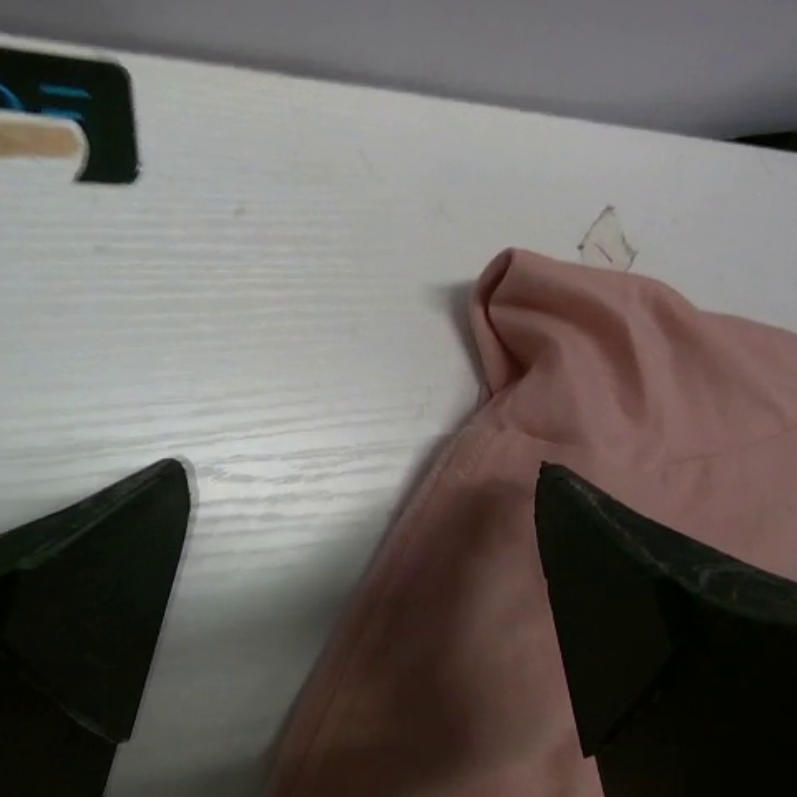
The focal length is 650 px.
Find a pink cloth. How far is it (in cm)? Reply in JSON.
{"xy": [738, 432], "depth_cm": 23.6}
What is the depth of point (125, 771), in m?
0.15
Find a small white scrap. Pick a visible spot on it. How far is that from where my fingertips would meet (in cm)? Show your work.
Where the fingertips would meet: at (357, 478), depth ≈ 14.9 cm
Small white scrap: at (605, 248), depth ≈ 24.3 cm
Forward = object depth - fingertip depth = 24.3 - 14.9 = 9.4 cm
Right of the fingertips ≈ 8.9 cm
Down from the fingertips ≈ -7.5 cm
Total distance = √(forward² + right² + down²) = √(9.4² + 8.9² + (-7.5)²) = 15.0 cm
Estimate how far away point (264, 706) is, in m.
0.16
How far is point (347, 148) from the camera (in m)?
0.21
